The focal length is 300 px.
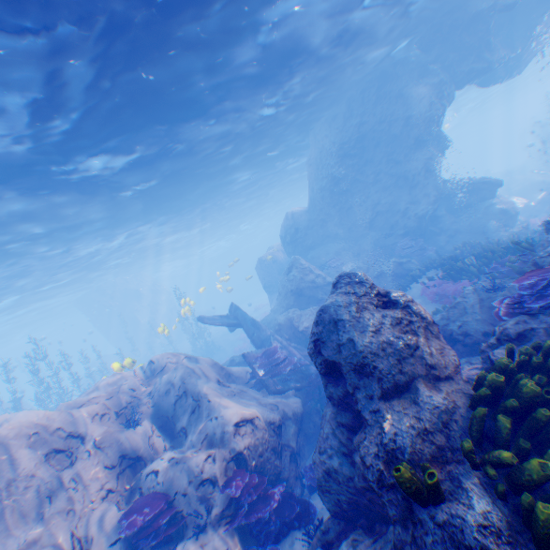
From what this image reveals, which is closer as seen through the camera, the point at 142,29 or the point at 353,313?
the point at 353,313

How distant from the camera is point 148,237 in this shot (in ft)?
95.8

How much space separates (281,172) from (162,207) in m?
12.0

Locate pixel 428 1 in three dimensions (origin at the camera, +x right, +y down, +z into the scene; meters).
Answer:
(6.63, -11.81, 12.72)

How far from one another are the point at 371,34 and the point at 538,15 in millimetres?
10146

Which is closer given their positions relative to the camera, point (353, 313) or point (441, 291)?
point (353, 313)

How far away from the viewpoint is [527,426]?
11.7ft

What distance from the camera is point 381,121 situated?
723 inches

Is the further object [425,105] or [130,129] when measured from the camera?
[425,105]

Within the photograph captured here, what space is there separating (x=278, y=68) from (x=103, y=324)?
45084 millimetres

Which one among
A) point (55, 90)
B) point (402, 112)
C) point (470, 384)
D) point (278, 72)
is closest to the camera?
point (470, 384)

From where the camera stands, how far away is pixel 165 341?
143 ft

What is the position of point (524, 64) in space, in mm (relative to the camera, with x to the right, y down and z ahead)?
(15420, -13063, 18331)

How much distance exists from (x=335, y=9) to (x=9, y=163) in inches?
507

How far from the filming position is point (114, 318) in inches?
1773

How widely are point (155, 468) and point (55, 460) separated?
92.0 inches

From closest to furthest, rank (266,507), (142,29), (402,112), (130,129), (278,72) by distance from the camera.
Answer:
1. (266,507)
2. (142,29)
3. (130,129)
4. (278,72)
5. (402,112)

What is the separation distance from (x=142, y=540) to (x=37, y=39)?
37.4ft

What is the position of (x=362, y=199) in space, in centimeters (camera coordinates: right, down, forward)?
(599, -524, 2052)

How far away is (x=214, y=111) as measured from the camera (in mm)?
13277

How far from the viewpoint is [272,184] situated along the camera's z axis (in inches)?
1238

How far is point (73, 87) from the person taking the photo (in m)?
8.73

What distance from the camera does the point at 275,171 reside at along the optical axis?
2758 centimetres
